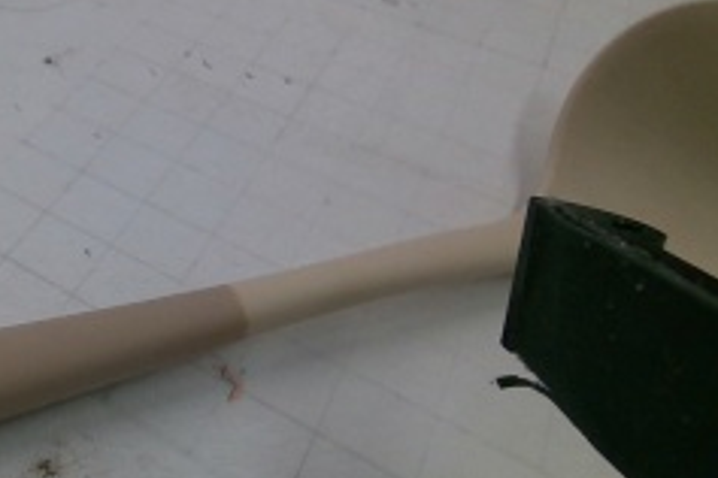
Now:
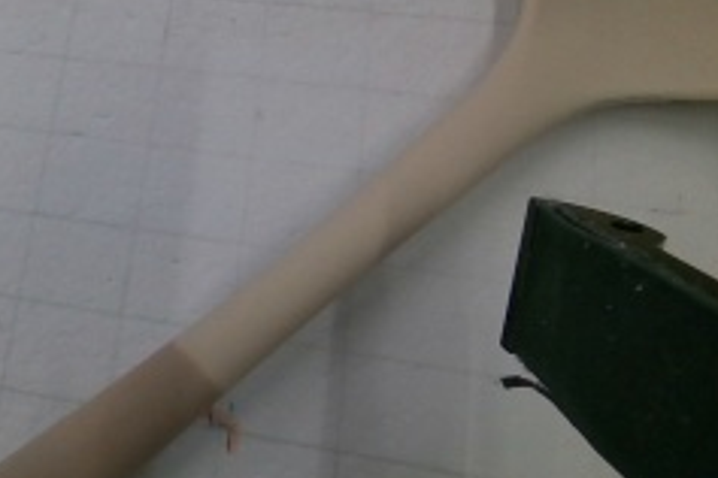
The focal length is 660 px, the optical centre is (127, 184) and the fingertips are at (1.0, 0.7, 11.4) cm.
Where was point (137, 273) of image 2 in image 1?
[204, 262]
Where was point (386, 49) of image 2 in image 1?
[430, 196]
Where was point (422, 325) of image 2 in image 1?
[410, 372]
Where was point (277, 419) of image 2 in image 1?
[277, 393]
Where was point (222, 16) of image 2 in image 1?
[320, 141]
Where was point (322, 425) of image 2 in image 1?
[311, 411]
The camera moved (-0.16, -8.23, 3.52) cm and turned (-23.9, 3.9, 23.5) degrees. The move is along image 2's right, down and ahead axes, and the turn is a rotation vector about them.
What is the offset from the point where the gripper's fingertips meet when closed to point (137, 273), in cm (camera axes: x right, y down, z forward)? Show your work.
Same point in image 1: (204, 262)
Lens distortion: small
Corrected for the turn = (204, 262) rotated by (23.9, -3.9, -23.5) degrees = (130, -42)
Parallax in y = -42 - 273 = -315 px
Pixels from centre = -42 - 184 = -226 px
Depth = (focal length × move down - pixels from centre × move ahead) / parallax = (660 × (-8.23) - (-226) × 3.52) / (-315) = (-5431.8 - (-795.52)) / (-315) = -4636.28 / (-315) = 14.7 cm
Right of the camera = (x - centre x) × depth / focal length = (137 - 127) × 14.7 / 660 = 0.2 cm
Down from the camera = (y - centre y) × depth / focal length = (273 - 184) × 14.7 / 660 = 2.0 cm
Offset = (right, down, depth) - fingertips = (0.2, 2.0, 14.7) - (1.0, 0.7, 11.4) = (-0.8, 1.3, 3.3) cm
Between the fingers? no
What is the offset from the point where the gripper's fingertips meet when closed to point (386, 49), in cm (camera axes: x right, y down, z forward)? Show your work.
Same point in image 1: (430, 196)
Lens distortion: small
Corrected for the turn = (430, 196) rotated by (23.9, -3.9, -23.5) degrees = (330, -213)
Parallax in y = -213 - 49 = -262 px
Pixels from centre = -213 - 184 = -397 px
Depth = (focal length × move down - pixels from centre × move ahead) / parallax = (660 × (-8.23) - (-397) × 3.52) / (-262) = (-5431.8 - (-1397.44)) / (-262) = -4034.36 / (-262) = 15.4 cm
Right of the camera = (x - centre x) × depth / focal length = (386 - 127) × 15.4 / 660 = 6.0 cm
Down from the camera = (y - centre y) × depth / focal length = (49 - 184) × 15.4 / 660 = -3.1 cm
Offset = (right, down, depth) - fingertips = (6.0, -3.1, 15.4) - (1.0, 0.7, 11.4) = (5.0, -3.8, 4.0) cm
Between the fingers? no
